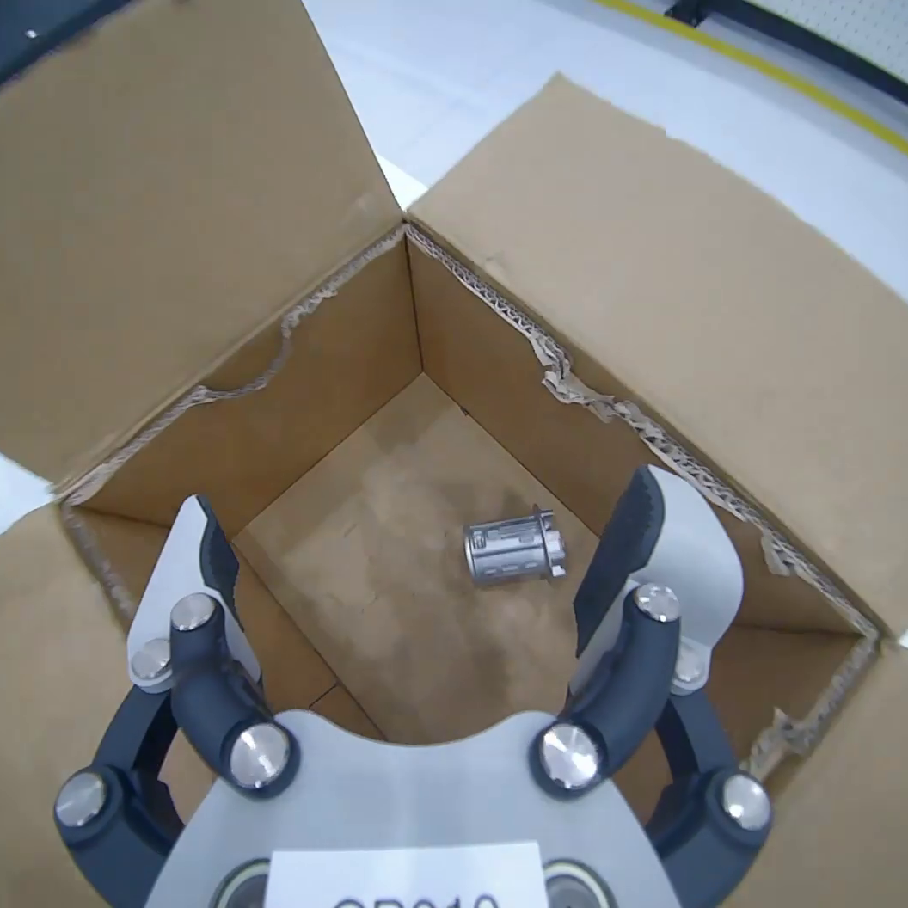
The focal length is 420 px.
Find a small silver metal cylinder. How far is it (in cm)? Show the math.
Location: (509, 553)
Opposite edges: (465, 553), (563, 542)
Span in the image = √((563 − 465)² + (553 − 542)²) = 99 px
True span ≈ 6.9 cm
Distance = focal length × true span / span in the image = 420 × 6.9 / 99 = 29.3 cm
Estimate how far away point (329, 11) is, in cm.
150.6
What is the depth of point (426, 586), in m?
0.314
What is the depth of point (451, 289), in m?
0.231
